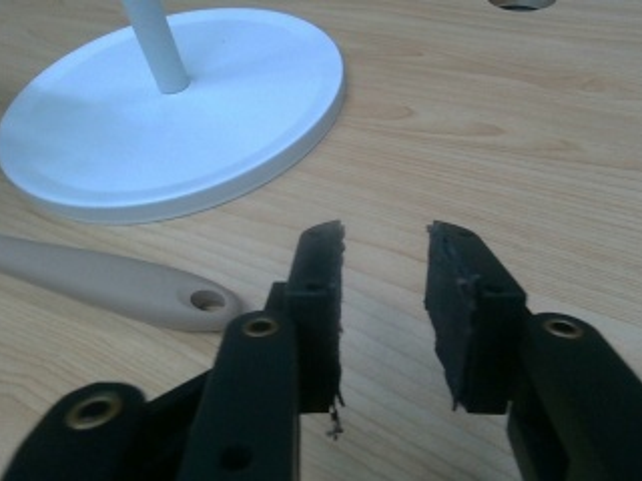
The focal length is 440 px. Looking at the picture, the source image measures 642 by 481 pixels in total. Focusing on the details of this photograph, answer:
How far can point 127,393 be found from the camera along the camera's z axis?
2.47 inches

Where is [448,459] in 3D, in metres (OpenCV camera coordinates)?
(0.040, 0.069, 0.134)

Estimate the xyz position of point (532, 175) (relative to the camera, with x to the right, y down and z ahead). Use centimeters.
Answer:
(10.2, -3.1, 20.4)

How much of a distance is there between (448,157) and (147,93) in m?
0.19

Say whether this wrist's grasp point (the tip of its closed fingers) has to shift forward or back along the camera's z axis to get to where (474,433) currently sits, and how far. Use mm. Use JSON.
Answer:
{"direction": "forward", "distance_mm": 26}

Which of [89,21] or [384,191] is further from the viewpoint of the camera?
[89,21]

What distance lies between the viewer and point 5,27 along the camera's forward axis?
1.298 ft

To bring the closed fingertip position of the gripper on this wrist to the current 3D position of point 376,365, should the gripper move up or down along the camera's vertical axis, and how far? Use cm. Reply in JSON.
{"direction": "down", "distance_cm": 3.9}

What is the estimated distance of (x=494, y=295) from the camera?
0.239 feet

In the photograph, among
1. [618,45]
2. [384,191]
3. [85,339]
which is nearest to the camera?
[85,339]

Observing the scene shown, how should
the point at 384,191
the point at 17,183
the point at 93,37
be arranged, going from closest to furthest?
the point at 384,191 < the point at 17,183 < the point at 93,37

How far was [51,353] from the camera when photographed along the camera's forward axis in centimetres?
17.7

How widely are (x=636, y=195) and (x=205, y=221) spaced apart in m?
0.20

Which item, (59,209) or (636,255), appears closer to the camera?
(636,255)

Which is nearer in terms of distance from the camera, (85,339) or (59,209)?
(85,339)

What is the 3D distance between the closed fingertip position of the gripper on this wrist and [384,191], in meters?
0.10

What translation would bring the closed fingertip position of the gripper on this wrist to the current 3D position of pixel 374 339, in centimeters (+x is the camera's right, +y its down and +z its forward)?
(0.6, 3.1, 5.0)

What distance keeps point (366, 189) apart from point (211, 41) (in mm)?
181

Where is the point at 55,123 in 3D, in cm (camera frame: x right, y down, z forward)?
(-15.8, -7.0, 26.6)

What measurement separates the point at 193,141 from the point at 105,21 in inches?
8.95

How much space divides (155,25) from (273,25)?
98 millimetres

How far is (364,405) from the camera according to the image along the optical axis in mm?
148

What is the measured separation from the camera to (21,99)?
285mm

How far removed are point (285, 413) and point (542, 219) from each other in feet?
0.56

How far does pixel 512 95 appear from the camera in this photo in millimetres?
245

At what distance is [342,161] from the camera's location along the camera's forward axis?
227 millimetres

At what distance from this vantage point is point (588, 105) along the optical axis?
0.23 m
